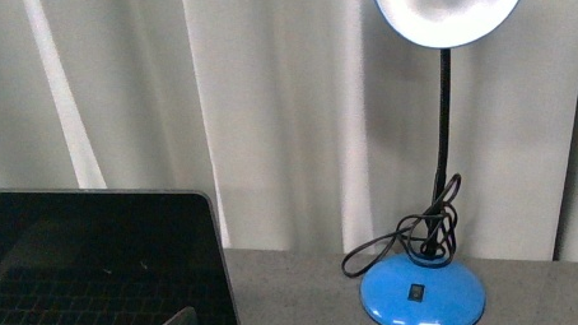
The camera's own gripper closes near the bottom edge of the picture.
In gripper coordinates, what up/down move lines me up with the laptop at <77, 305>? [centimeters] Down: 20.9cm.
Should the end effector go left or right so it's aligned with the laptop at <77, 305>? Left.
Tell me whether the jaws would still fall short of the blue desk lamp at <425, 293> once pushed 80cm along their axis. No.
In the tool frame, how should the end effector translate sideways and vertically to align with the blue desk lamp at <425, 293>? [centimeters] Right: 6.4cm / down: 27.2cm.
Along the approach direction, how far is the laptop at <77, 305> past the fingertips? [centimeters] 24.6cm.
